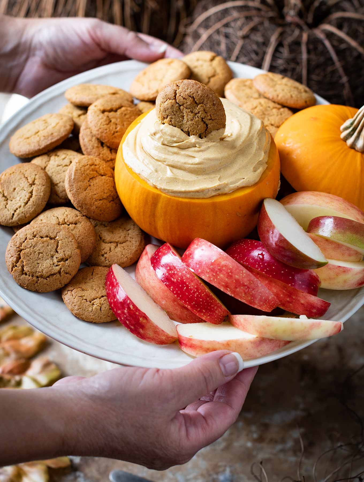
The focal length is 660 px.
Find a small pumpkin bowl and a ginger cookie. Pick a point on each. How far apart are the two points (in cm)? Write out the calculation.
Small pumpkin bowl: at (194, 210), depth ≈ 43.4 cm
Ginger cookie: at (43, 257), depth ≈ 44.7 cm
Offset in the image plane ≈ 10.8 cm
Depth offset = 44.7 - 43.4 = 1.3 cm
Straight-line distance = √(offset in the image plane² + depth offset²) = √(10.8² + 1.3²) = 10.9 cm
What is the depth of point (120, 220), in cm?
49.3
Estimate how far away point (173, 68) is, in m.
0.549
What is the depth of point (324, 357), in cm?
56.2
